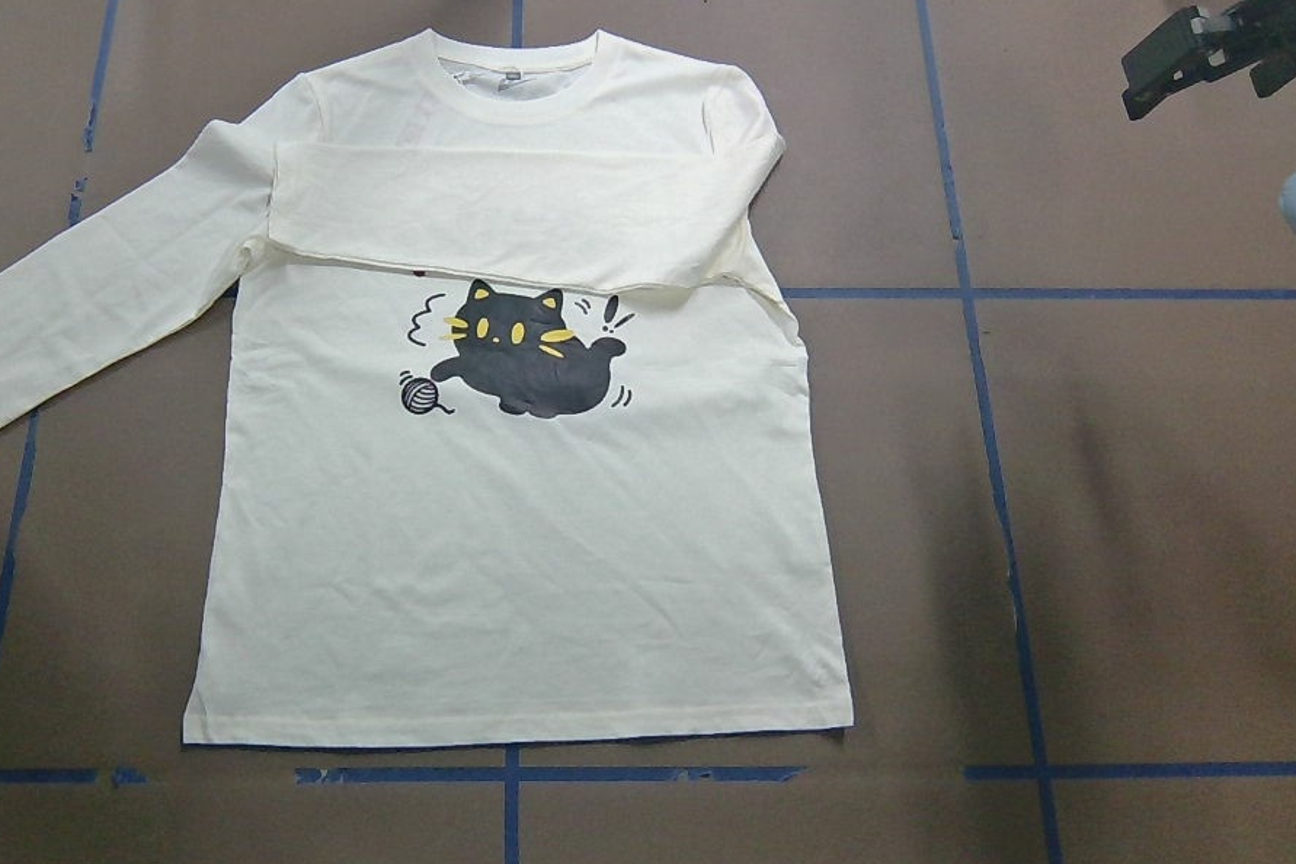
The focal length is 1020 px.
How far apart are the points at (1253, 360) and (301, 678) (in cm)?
84.9
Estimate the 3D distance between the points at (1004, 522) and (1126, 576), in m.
0.104
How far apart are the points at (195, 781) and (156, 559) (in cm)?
17.5
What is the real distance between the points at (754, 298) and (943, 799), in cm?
42.6
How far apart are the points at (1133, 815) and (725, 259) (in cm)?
53.5
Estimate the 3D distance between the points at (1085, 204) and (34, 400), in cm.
94.8
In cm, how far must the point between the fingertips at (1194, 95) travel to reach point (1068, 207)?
24.6
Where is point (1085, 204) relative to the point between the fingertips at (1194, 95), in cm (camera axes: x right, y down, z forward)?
5.6, 2.4, 24.4
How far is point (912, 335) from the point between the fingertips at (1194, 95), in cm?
27.4
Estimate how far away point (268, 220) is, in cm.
90.4
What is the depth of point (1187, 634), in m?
0.798
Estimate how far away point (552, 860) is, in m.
0.736
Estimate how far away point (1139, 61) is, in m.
0.638
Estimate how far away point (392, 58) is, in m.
0.981
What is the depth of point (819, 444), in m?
0.852
